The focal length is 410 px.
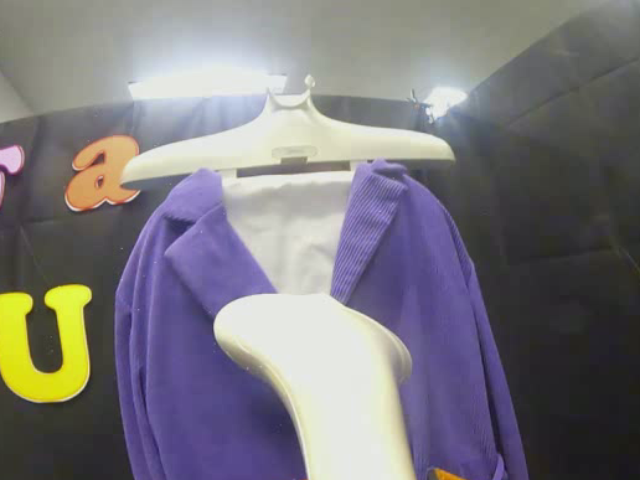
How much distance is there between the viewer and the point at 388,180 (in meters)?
0.387

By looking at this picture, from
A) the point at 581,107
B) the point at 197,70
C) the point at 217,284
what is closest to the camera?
the point at 217,284

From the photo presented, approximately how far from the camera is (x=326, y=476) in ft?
0.326

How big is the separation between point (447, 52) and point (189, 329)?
284.7 centimetres

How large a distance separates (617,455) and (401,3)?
2.540 meters

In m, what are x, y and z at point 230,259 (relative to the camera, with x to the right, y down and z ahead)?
(-0.079, 0.018, 0.350)

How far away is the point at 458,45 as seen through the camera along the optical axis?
2.384 metres

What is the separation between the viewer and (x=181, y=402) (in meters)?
0.310

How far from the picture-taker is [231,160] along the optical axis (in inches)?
16.76

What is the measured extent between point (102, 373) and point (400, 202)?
79.8 centimetres

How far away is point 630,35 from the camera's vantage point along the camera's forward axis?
1.690 ft

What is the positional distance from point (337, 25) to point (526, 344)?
2.286 m

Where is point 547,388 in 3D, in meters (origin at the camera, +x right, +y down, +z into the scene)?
(0.496, 0.365, 0.733)

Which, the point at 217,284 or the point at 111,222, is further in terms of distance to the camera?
the point at 111,222

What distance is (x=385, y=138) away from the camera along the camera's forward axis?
46.5 centimetres

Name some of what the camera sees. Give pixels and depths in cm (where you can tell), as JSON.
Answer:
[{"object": "purple jacket", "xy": [222, 383], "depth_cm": 32.0}, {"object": "white hanger", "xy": [288, 144]}, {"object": "white garment steamer", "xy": [347, 459], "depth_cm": 10.2}]

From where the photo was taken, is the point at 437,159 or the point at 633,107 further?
the point at 633,107

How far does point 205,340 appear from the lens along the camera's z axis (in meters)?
0.330
